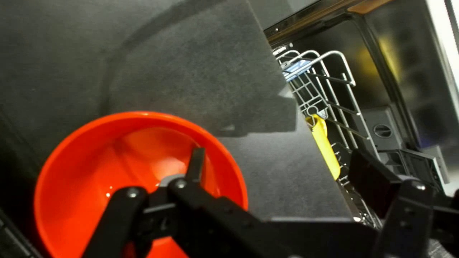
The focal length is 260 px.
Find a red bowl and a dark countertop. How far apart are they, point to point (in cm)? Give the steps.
Red bowl: pixel (86, 168), depth ≈ 20.0 cm
Dark countertop: pixel (229, 90), depth ≈ 20.7 cm
Difference in the image plane ≈ 12.5 cm
Depth difference = 20.7 − 20.0 = 0.7 cm
Distance = √(difference in the image plane² + depth difference²) = √(12.5² + 0.7²) = 12.5 cm
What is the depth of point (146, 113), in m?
0.161
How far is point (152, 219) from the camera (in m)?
0.109
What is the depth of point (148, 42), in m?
0.193
